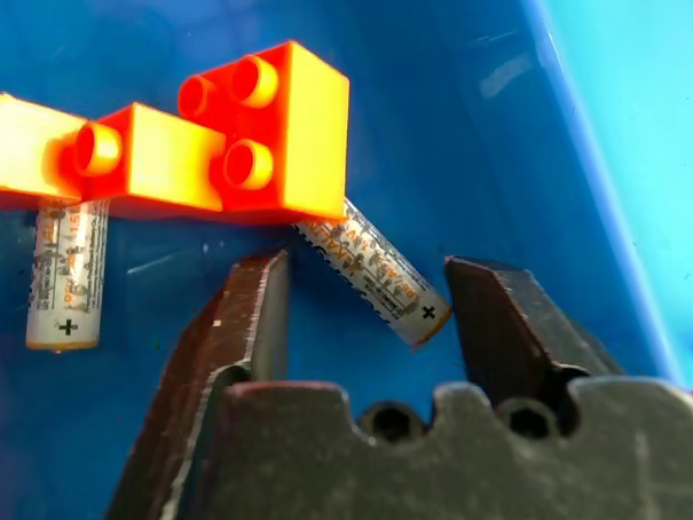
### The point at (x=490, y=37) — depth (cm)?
11.2 centimetres

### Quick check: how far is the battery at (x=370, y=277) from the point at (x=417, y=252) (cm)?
1.6 centimetres

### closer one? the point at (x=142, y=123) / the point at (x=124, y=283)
the point at (x=142, y=123)

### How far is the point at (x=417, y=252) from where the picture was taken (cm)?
11.3 centimetres

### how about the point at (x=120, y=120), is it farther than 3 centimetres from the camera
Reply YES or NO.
YES

